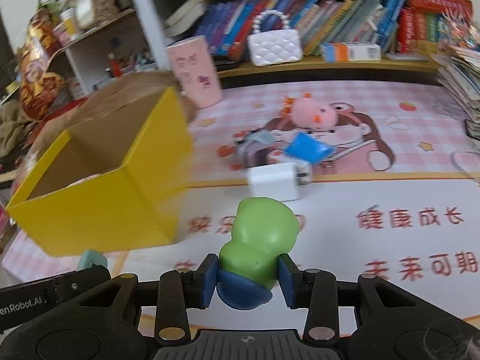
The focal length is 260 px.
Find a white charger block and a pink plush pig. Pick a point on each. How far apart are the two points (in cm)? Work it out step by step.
White charger block: pixel (278, 180), depth: about 27.9 cm
Pink plush pig: pixel (312, 112), depth: about 37.5 cm
Difference in the image plane: about 13.4 cm
Depth difference = 37.5 - 27.9 = 9.6 cm
Distance = sqrt(difference in the image plane^2 + depth difference^2) = sqrt(13.4^2 + 9.6^2) = 16.5 cm
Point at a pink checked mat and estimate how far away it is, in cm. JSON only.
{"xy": [409, 116], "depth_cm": 38.5}
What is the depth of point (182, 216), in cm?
32.5
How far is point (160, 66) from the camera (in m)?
0.60
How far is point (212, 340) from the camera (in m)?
0.06
